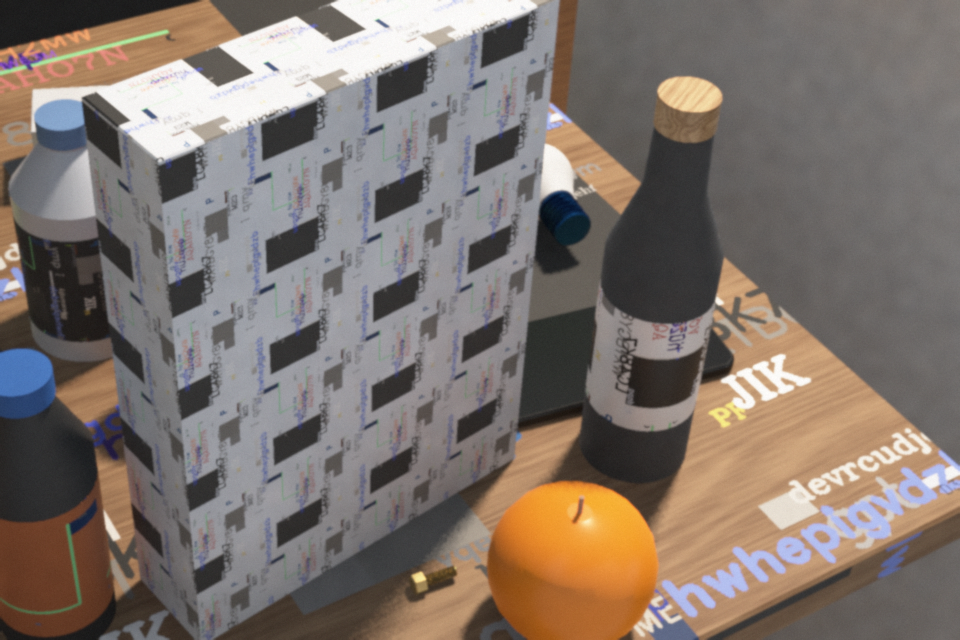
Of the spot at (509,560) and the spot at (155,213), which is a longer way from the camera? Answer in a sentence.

Of the spot at (509,560) and the spot at (155,213), the more distant from the viewpoint is the spot at (509,560).

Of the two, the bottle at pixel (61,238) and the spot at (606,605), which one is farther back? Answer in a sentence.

Checking the bottle at pixel (61,238) against the spot at (606,605), the farther from the camera turns out to be the bottle at pixel (61,238).

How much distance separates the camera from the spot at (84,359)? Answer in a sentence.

The distance from the camera to the spot at (84,359) comes out to 93.8 centimetres.

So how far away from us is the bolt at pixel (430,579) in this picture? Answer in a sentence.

Measured from the camera, the bolt at pixel (430,579) is 82.3 centimetres away.

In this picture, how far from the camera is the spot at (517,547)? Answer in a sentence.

Looking through the camera, the spot at (517,547) is about 76.6 centimetres away.

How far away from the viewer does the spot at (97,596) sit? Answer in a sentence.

Seen from the camera, the spot at (97,596) lies at a depth of 77.5 centimetres.

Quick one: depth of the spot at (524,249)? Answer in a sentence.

From the viewpoint of this photo, the spot at (524,249) is 79.7 centimetres away.

